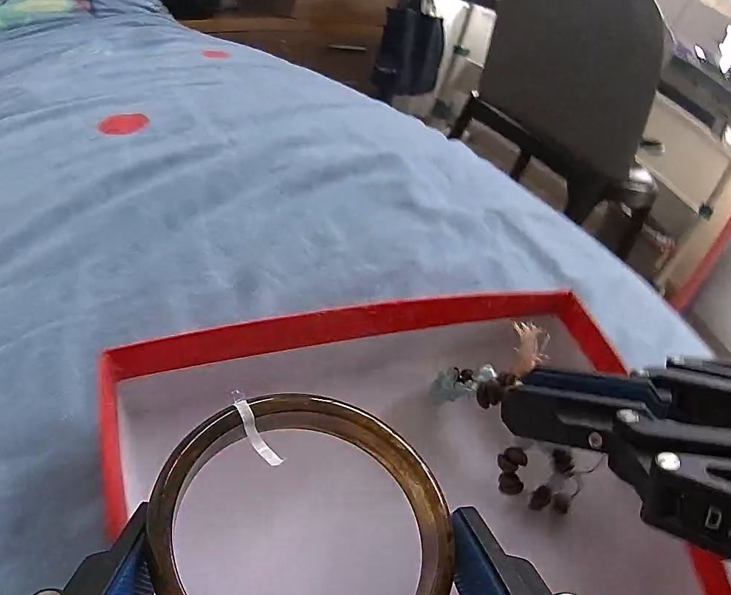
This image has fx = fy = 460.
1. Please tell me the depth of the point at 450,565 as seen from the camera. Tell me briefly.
94 mm from the camera.
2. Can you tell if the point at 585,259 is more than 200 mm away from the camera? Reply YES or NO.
YES
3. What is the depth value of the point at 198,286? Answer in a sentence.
The camera is 206 mm from the point at 198,286.
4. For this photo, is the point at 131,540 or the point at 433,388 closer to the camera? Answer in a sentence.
It looks like the point at 131,540 is nearer.
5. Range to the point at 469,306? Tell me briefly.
188 mm or so.
